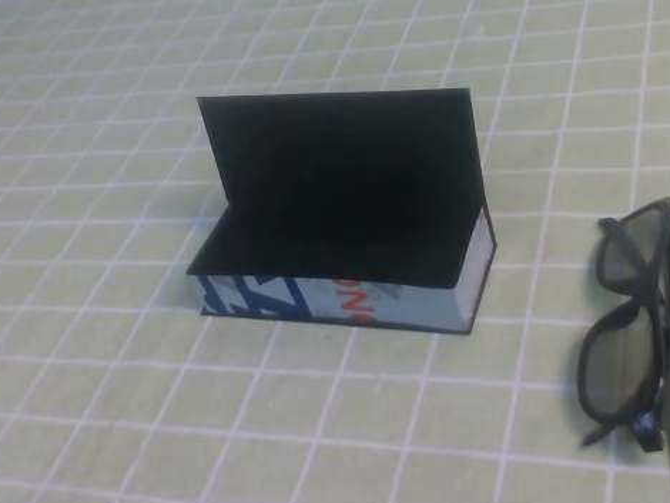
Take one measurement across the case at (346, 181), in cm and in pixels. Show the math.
Actual size ≈ 12.6 cm
Edges: (337, 322), (352, 93)
Apparent size = √((352 - 337)² + (322 - 93)²) = 229 px
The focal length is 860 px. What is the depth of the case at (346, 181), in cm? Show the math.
Depth = focal length × actual size / apparent size = 860 × 12.6 / 229 = 47.3 cm
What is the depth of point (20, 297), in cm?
57.7
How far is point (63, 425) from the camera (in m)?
0.480
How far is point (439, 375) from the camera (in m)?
0.436
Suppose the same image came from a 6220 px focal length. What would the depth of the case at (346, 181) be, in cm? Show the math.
Depth = focal length × actual size / apparent size = 6220 × 12.6 / 229 = 342.2 cm
